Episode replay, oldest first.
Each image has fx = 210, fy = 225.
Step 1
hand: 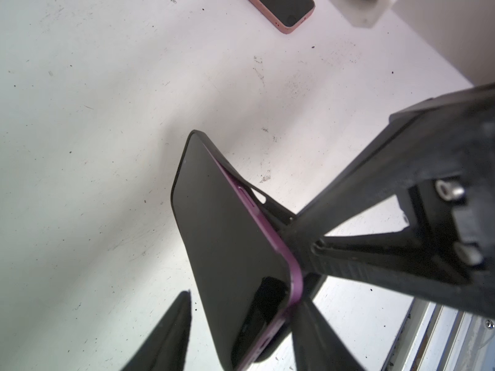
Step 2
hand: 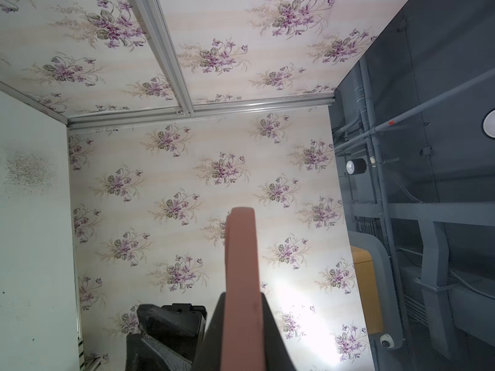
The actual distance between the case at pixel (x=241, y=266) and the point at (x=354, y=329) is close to 0.94 meters.
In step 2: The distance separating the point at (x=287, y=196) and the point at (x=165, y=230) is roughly 0.47 meters.
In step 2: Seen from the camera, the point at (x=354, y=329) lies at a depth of 0.79 meters.
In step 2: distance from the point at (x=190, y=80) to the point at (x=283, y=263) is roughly 0.66 meters
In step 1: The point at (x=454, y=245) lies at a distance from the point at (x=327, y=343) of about 0.05 meters.
